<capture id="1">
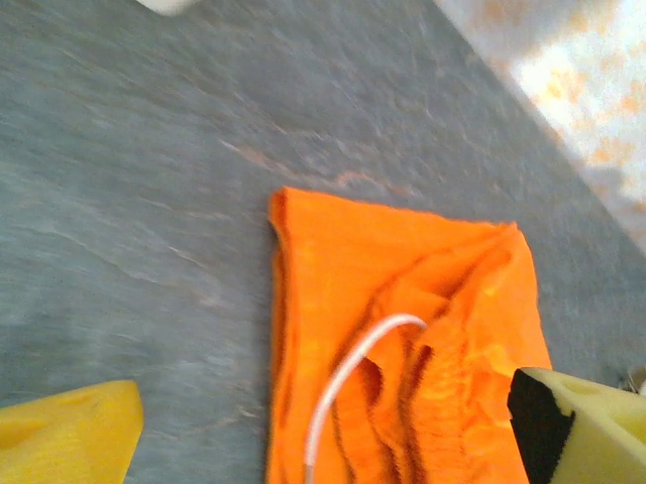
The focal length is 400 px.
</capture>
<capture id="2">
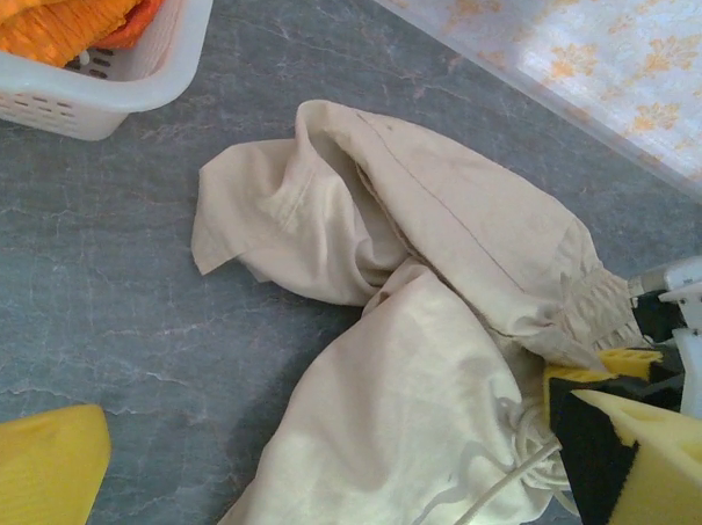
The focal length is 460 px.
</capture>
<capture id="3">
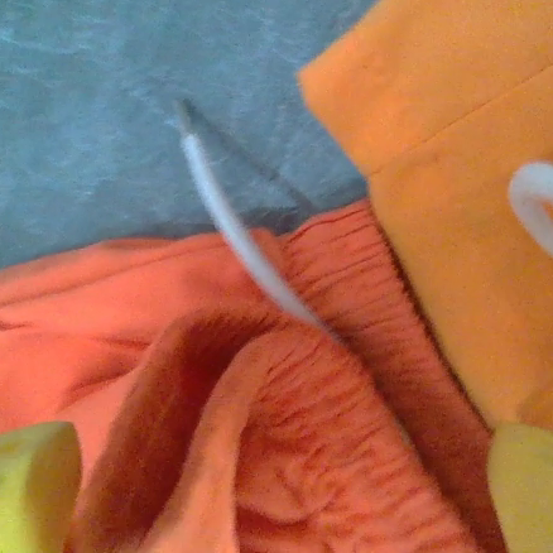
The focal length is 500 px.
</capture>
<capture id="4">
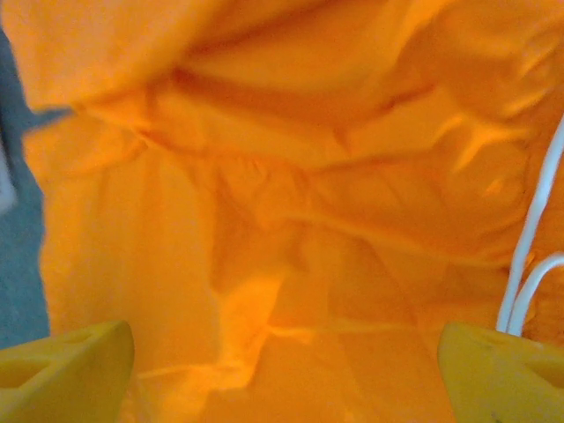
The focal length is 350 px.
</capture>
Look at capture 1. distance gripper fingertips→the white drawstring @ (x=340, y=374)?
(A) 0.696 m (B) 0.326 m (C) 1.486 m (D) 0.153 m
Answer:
(D) 0.153 m
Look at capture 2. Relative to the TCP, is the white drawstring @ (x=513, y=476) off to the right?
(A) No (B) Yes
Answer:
(B) Yes
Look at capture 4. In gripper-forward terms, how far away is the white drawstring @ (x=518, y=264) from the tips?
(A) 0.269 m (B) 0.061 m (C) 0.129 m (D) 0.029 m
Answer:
(B) 0.061 m
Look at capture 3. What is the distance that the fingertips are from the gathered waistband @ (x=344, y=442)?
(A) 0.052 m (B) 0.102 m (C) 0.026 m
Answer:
(A) 0.052 m
